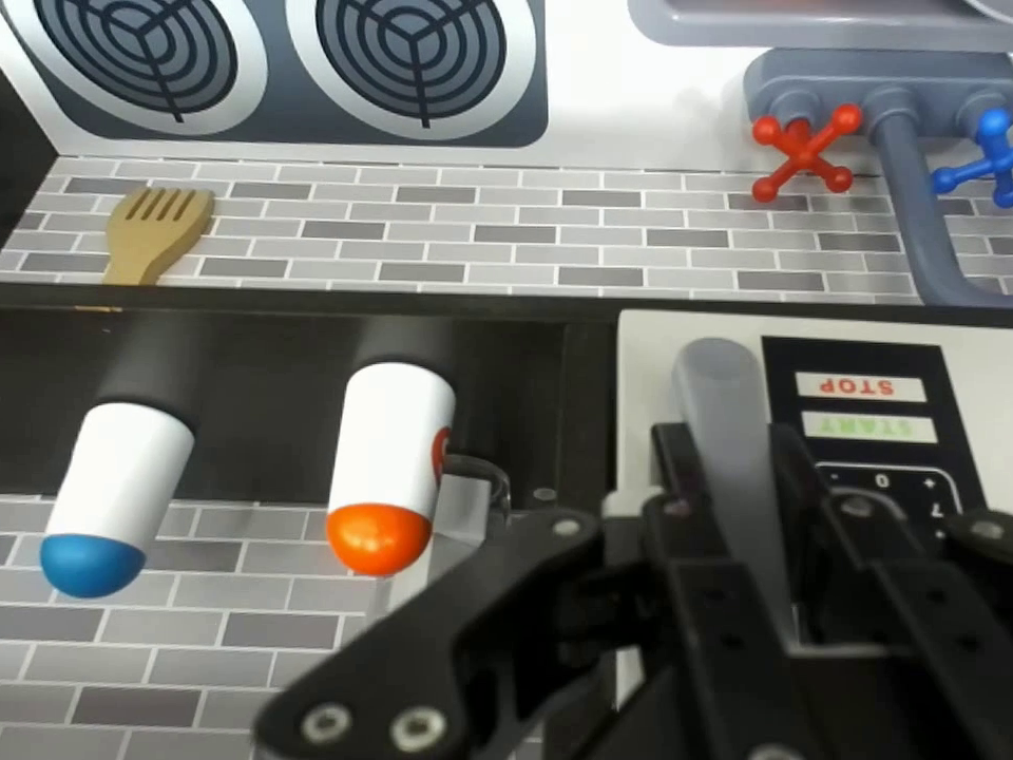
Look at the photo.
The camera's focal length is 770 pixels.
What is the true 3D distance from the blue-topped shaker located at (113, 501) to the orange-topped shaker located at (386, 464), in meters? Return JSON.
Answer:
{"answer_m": 0.089}
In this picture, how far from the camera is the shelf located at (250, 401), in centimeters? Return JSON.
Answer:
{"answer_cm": 24.6}
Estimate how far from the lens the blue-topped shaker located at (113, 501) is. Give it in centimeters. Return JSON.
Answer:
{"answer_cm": 23.1}
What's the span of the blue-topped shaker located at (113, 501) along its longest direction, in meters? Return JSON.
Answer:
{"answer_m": 0.060}
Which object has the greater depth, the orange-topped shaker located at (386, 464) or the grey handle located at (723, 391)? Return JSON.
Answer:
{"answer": "orange-topped shaker"}
